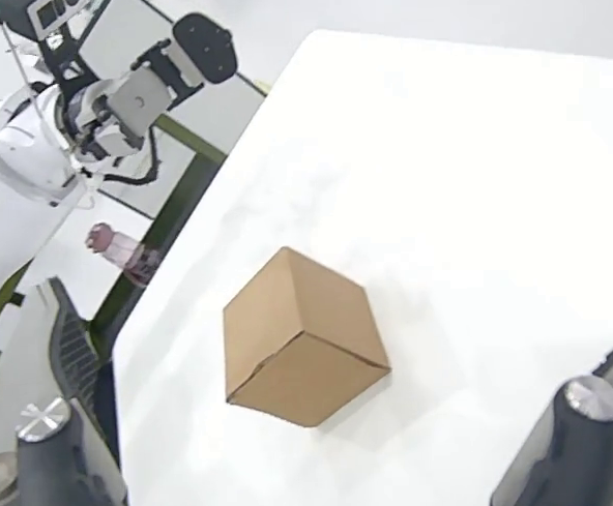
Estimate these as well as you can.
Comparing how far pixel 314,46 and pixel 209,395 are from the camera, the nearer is pixel 209,395.
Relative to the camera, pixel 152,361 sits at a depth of 660 mm.
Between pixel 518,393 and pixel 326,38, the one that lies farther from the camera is pixel 326,38.
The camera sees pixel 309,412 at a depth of 352 mm.
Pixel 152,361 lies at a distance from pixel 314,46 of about 485 mm.
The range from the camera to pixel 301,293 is 327 mm.
